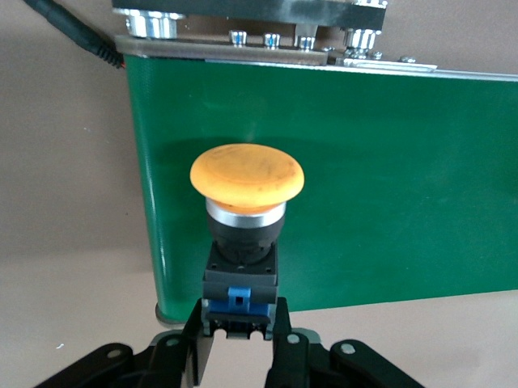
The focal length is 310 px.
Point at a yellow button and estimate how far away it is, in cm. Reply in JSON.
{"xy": [248, 178], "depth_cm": 11.0}
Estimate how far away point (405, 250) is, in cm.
19.2
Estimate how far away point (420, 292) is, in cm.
21.3
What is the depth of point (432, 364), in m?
0.42
